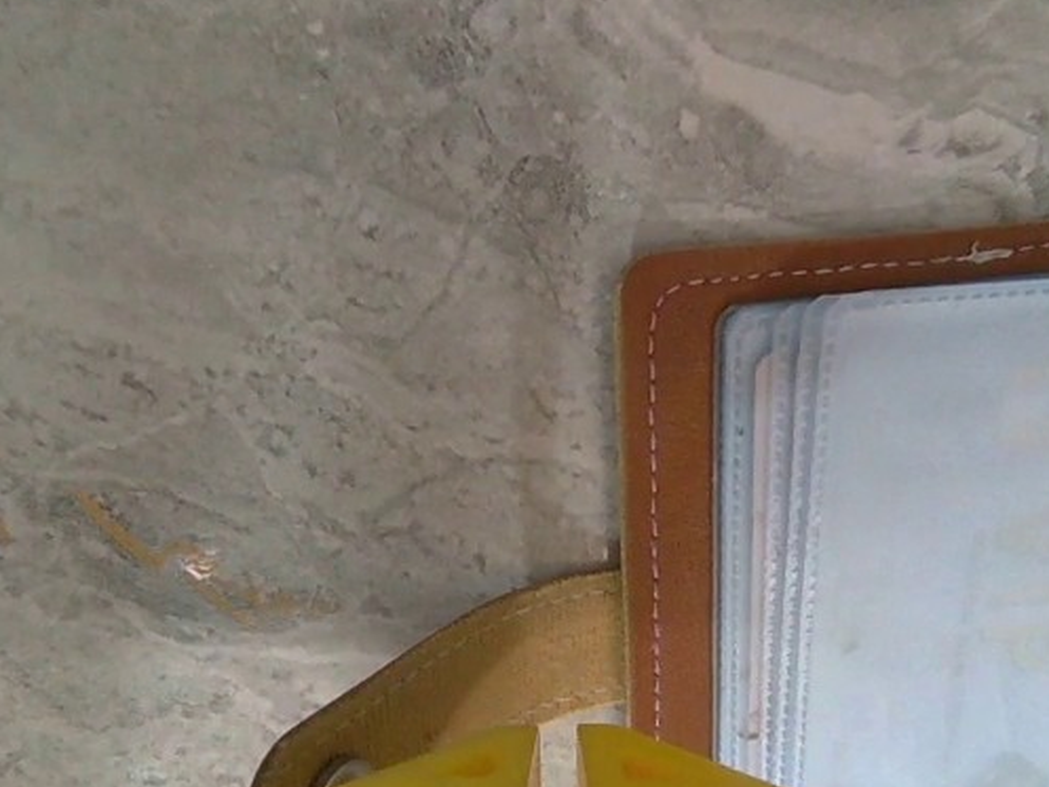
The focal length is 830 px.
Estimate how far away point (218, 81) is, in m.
0.084
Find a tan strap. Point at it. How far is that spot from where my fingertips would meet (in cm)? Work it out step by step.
Where the fingertips would meet: pixel (558, 770), depth ~ 9.3 cm
Tan strap: pixel (539, 657), depth ~ 11.3 cm
Ahead = object depth - fingertip depth = 11.3 - 9.3 = 2.0 cm
Right of the fingertips ~ -0.2 cm
Down from the fingertips ~ -0.8 cm
Total distance = sqrt(ahead**2 + right**2 + down**2) = sqrt(2.0**2 + (-0.2)**2 + (-0.8)**2) = 2.2 cm
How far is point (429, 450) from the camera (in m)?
0.102
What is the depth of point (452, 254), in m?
0.094
